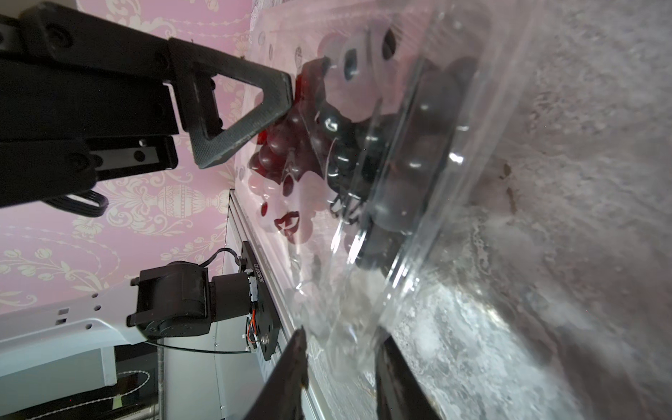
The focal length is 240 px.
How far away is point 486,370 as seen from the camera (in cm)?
10.9

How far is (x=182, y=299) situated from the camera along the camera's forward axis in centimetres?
31.5

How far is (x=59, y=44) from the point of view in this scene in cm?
9.7

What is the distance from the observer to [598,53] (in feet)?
0.257

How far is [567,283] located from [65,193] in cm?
19.6

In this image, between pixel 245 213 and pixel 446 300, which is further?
pixel 245 213

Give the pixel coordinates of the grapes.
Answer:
[343, 143]

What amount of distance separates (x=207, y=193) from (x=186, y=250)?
0.527 feet

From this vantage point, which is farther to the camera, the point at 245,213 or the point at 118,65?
the point at 245,213

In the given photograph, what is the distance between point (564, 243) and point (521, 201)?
1.9 cm

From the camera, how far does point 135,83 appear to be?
0.127 meters

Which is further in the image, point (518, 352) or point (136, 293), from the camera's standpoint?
point (136, 293)

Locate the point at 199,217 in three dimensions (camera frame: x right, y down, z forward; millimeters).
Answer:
(-352, 18, 623)

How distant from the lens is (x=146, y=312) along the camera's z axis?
0.296 m

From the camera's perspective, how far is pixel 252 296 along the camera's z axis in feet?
1.223

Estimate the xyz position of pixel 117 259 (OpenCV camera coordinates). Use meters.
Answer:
(-0.512, 0.107, 0.567)

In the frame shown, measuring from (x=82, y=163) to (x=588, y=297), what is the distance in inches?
7.91

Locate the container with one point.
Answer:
[458, 162]

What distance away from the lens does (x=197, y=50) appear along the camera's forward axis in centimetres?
12.9
